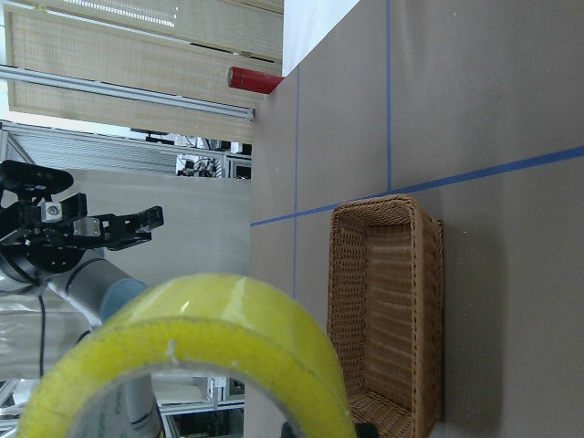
the camera and the close tape at column 211, row 320 less than 20 cm apart? True or false?
true

What's the camera depth reading for point column 286, row 218? In centimetres, please.
approx. 97.7 cm

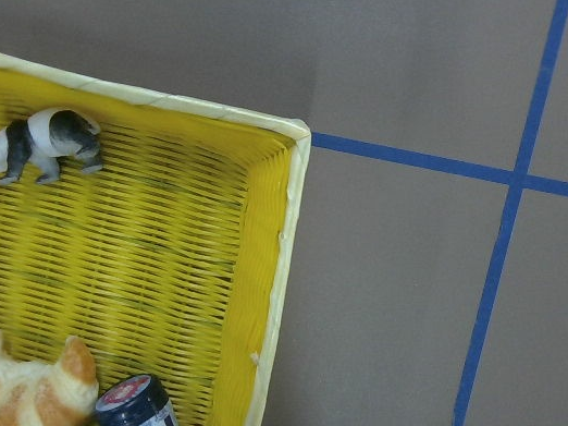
the camera and point column 300, row 220 less than 90 cm apart? True or false?
true

What's the camera depth reading for the panda at column 42, row 143? In centimetres, please.
approx. 34.1 cm

